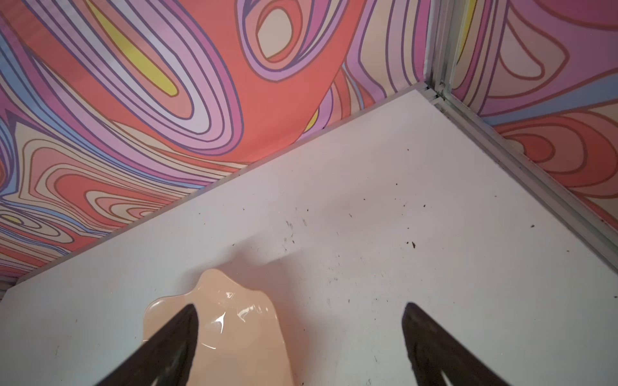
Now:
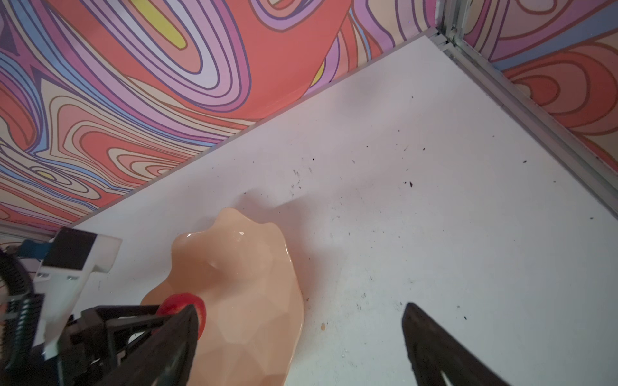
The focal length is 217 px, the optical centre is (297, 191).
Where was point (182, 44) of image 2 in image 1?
[173, 92]
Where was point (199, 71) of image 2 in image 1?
[190, 117]
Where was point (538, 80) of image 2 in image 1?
[531, 138]
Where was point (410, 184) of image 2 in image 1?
[413, 245]
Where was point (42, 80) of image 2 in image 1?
[18, 124]
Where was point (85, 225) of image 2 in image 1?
[52, 272]
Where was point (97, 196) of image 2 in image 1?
[69, 240]
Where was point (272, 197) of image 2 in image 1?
[262, 251]
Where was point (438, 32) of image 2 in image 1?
[428, 86]
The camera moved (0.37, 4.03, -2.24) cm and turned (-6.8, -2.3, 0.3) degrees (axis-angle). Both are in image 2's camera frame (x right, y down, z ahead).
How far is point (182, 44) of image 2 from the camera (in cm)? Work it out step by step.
In image 1: (173, 92)
Lens distortion: small, but non-square pixels can throw off triangulation
Depth by eye ≈ 37.7 cm
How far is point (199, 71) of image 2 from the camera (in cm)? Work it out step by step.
In image 1: (190, 117)
Lens distortion: small, but non-square pixels can throw off triangulation
Depth by eye ≈ 41.4 cm
